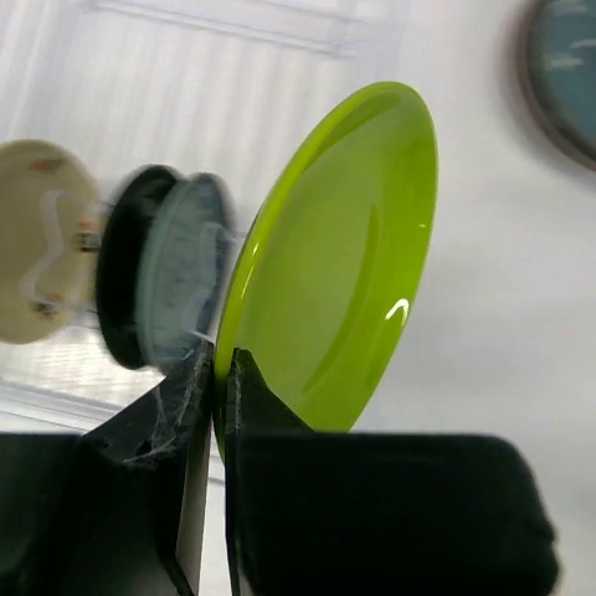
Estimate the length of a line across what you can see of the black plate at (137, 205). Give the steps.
Physical span ≈ 13.2 cm
Edge pixels: (113, 357), (148, 166)
Span in the image = √((148 − 113)² + (357 − 166)²) = 194 px
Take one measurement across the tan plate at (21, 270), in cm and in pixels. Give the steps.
Physical span ≈ 14.8 cm
Edge pixels: (15, 343), (27, 140)
Span in the image = √((27 − 15)² + (343 − 140)²) = 203 px
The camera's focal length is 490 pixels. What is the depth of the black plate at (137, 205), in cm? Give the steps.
Distance = focal length × physical span / span in the image = 490 × 13.2 / 194 = 33.3 cm
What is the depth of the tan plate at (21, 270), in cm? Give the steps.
Distance = focal length × physical span / span in the image = 490 × 14.8 / 203 = 35.7 cm
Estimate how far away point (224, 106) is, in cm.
45.4
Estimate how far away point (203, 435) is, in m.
0.105
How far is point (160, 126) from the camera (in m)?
0.449
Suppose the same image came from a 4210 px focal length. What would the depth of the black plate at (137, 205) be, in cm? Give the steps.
Distance = focal length × physical span / span in the image = 4210 × 13.2 / 194 = 286.5 cm
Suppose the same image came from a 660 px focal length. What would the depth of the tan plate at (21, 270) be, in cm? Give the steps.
Distance = focal length × physical span / span in the image = 660 × 14.8 / 203 = 48.1 cm
